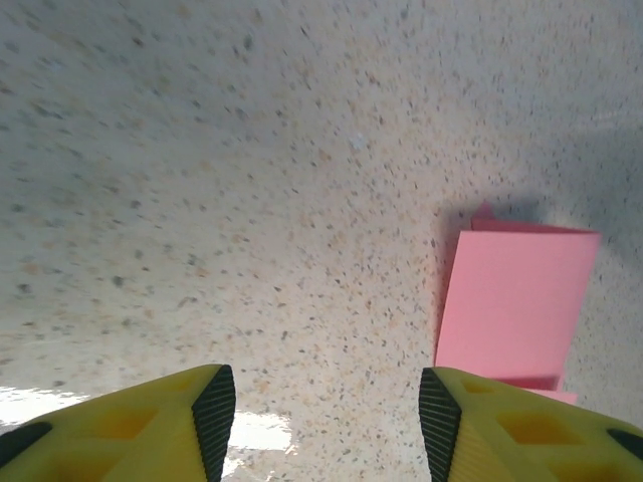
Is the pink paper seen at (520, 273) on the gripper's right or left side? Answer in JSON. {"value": "right"}
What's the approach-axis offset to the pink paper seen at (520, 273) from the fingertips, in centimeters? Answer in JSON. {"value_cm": 12.6}
